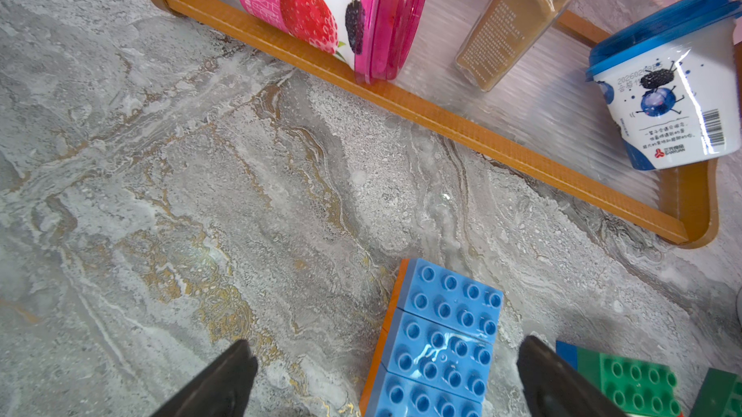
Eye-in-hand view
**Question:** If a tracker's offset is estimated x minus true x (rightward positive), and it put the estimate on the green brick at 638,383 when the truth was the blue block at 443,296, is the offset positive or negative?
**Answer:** positive

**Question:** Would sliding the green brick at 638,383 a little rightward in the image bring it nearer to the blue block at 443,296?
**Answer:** no

